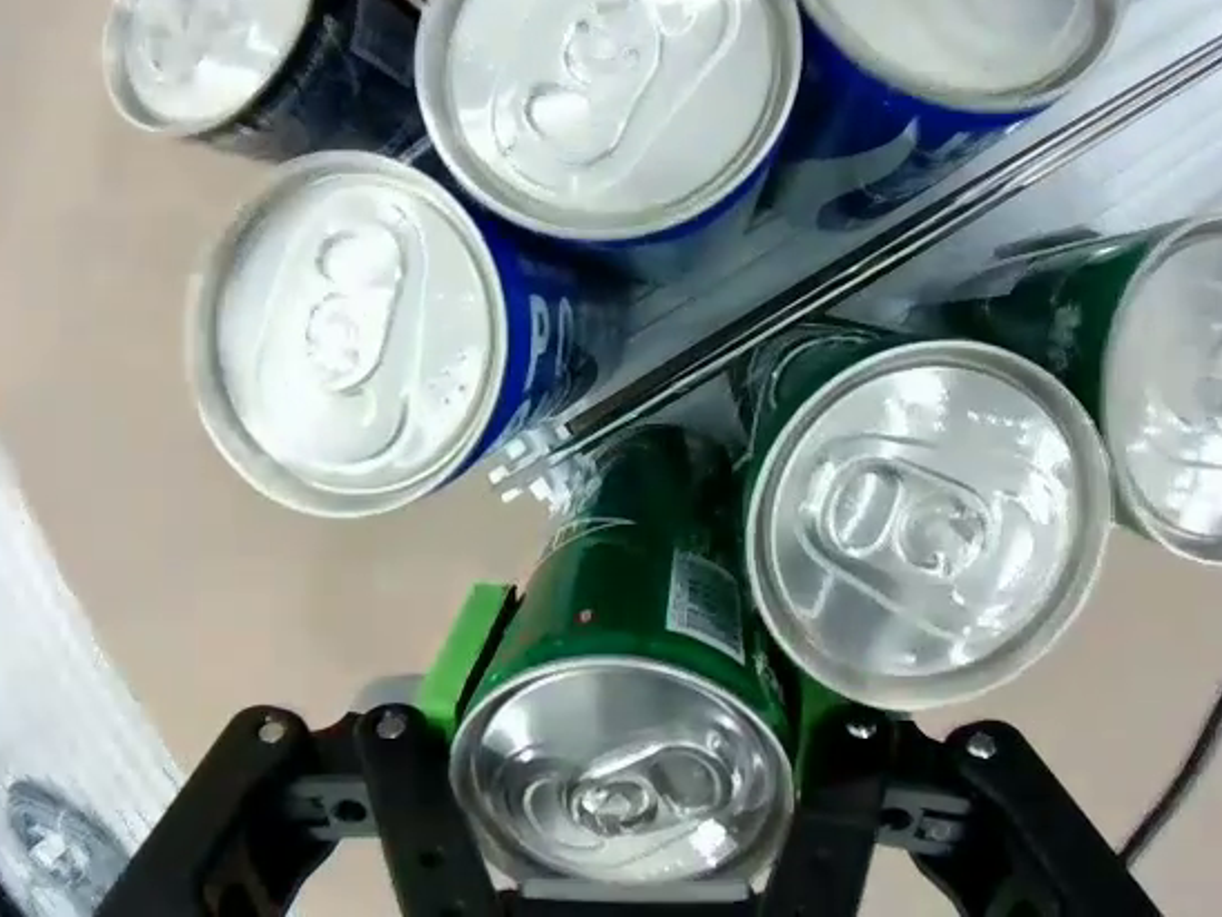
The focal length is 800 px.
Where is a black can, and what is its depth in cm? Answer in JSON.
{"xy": [257, 41], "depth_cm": 12.3}
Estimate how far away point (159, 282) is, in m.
0.27
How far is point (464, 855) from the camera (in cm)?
8.0
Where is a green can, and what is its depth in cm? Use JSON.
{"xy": [623, 737], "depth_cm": 9.5}
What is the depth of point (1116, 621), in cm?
23.0
